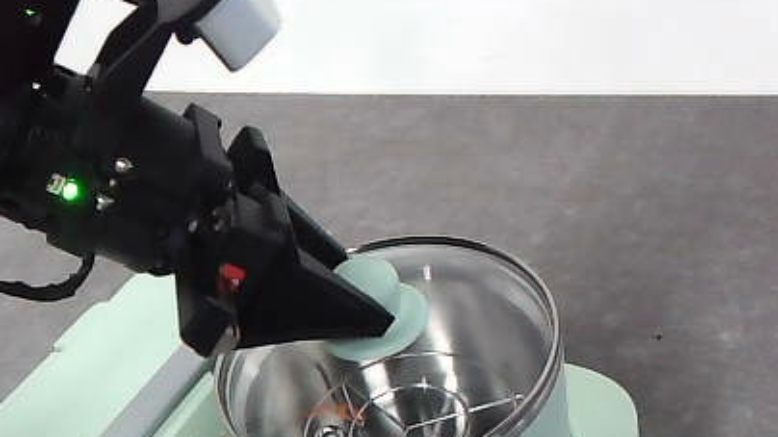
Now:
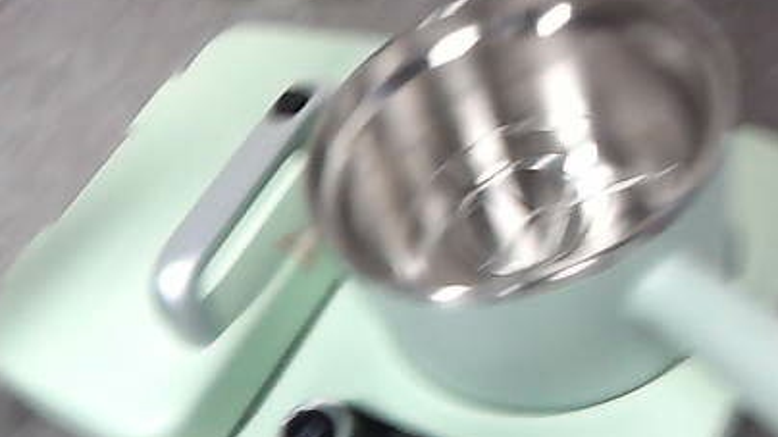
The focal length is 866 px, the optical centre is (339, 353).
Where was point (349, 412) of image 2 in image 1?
out of view
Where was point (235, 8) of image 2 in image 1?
hidden
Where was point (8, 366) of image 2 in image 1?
out of view
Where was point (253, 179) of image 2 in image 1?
[169, 393]
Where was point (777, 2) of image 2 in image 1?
[604, 265]
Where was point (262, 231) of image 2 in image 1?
out of view
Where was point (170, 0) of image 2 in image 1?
hidden
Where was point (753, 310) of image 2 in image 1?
out of view
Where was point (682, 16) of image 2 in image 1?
[518, 278]
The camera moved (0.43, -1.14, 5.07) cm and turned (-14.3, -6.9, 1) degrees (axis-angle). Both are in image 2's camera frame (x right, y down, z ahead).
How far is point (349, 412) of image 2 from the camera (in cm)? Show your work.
Same point in image 1: out of view, so can't triangulate
Depth ~ 37.0 cm
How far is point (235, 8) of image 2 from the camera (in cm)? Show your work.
Same point in image 1: hidden, so can't triangulate
Depth ~ 69.6 cm
